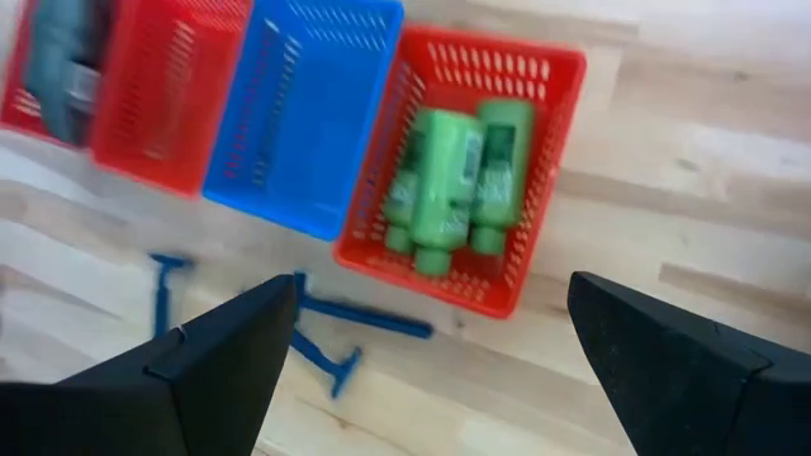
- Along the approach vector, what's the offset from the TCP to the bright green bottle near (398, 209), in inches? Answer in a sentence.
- Moving straight along its axis, the tool tip reaches the level of the bright green bottle near (398, 209) after 6.6 inches.
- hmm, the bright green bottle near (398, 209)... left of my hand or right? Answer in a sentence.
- To bring the tool in line with the bright green bottle near (398, 209), nudge it left.
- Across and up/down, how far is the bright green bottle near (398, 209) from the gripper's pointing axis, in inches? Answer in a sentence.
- Aligning the claw with the bright green bottle near (398, 209) in the gripper's own frame takes 0.6 inches to the left and 1.2 inches down.
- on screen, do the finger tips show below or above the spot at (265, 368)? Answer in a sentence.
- The finger tips appear above the spot at (265, 368) in the photo.
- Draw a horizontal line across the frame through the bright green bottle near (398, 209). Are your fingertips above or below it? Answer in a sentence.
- In the frame, the fingertips are below the bright green bottle near (398, 209).
